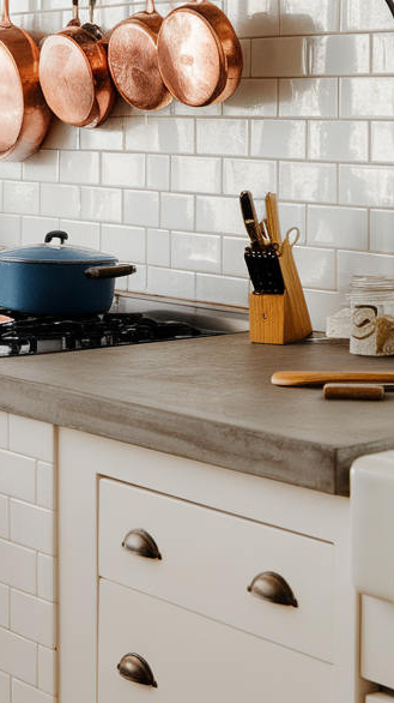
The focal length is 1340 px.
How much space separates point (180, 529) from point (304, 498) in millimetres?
283

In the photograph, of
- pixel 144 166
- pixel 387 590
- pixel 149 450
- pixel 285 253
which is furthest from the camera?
pixel 144 166

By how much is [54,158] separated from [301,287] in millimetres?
1010

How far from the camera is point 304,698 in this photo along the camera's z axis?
6.15 ft

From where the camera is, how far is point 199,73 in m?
2.83

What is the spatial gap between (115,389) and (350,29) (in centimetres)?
95

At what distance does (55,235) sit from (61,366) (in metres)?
0.74

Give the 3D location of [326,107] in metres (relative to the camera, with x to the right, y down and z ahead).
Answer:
(0.26, -0.50, 2.70)

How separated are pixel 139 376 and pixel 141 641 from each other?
1.41ft

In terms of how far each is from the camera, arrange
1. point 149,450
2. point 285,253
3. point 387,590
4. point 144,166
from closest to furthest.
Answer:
point 387,590 → point 149,450 → point 285,253 → point 144,166

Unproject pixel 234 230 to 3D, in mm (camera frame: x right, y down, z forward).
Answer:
(82, -266, 2953)

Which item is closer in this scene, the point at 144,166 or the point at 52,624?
the point at 52,624

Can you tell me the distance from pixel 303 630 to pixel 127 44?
162 centimetres

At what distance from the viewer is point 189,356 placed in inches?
98.3

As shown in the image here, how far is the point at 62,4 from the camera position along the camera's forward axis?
11.0 ft

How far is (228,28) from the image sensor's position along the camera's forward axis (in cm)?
278

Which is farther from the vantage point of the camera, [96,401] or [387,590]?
[96,401]

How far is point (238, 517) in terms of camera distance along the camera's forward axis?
195 centimetres

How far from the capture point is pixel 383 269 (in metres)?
2.62

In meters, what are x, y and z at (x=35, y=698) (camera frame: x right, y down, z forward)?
(-0.28, 0.59, 2.38)

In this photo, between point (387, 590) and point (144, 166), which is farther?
point (144, 166)

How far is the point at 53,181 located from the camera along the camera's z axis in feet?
11.3

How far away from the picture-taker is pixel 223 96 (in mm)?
2815
